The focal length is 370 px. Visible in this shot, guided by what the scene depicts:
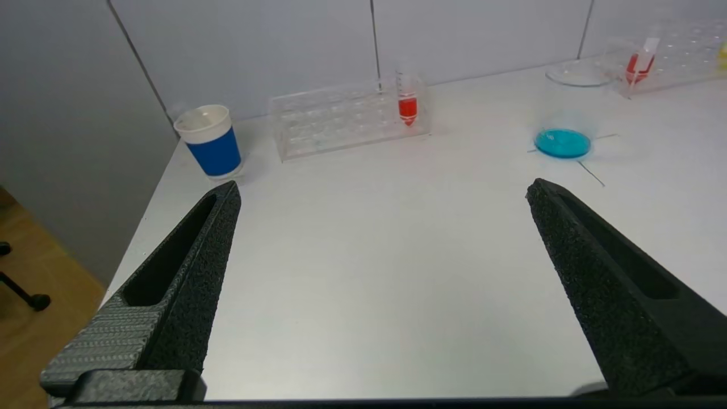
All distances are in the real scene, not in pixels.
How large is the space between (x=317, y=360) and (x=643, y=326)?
290 millimetres

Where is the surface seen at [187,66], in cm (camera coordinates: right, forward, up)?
(-30.0, 63.3, 23.5)

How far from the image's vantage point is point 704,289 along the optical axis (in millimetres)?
318

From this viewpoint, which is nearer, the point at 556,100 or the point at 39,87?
the point at 556,100

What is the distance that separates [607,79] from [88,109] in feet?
3.042

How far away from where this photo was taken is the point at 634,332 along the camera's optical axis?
0.240 feet

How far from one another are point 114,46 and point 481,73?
0.651 metres

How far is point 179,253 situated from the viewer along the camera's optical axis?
0.296 ft

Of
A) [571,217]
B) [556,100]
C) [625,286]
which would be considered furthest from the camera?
[556,100]

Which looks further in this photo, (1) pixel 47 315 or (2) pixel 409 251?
(1) pixel 47 315

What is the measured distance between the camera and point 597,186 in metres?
0.432

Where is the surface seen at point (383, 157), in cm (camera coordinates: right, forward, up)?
(3.5, 53.9, 6.5)

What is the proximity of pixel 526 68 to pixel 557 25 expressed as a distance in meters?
0.085

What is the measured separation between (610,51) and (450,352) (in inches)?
25.97

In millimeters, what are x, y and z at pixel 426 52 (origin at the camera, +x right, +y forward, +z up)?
(121, 664, 271)

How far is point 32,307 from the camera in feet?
4.818

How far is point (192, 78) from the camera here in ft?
2.124

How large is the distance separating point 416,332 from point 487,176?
237mm

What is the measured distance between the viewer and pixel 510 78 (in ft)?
2.218

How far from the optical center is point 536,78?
0.665 m

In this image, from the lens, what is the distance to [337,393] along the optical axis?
297mm

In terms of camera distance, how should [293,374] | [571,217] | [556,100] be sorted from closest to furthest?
[571,217]
[293,374]
[556,100]

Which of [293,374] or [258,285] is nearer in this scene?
[293,374]
